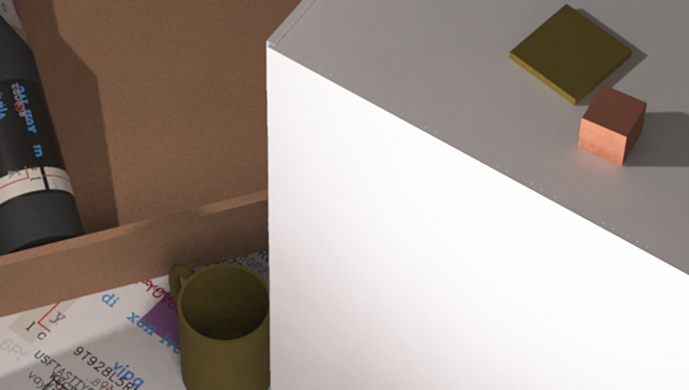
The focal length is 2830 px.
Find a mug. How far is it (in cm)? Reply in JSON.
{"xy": [223, 317], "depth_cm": 237.3}
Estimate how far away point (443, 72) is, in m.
1.758
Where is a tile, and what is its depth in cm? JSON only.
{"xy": [570, 54], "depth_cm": 176.0}
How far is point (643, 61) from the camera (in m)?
1.766
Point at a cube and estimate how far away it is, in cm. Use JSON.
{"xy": [612, 124], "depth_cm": 170.0}
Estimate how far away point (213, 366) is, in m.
2.299
